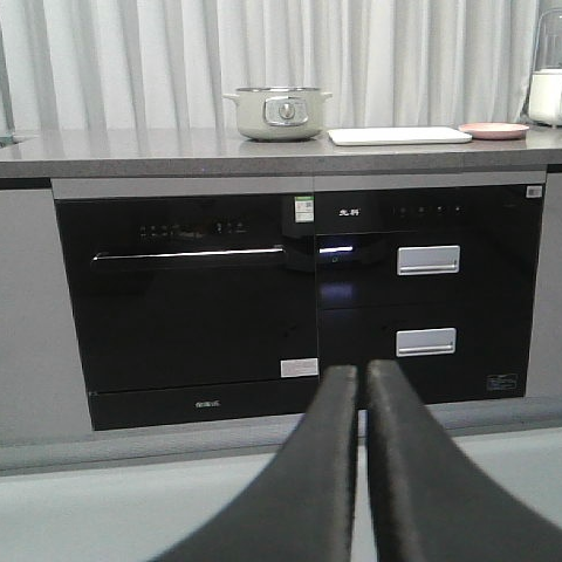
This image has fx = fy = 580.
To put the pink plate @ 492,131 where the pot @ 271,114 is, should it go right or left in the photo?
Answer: left
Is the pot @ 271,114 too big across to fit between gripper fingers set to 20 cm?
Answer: no
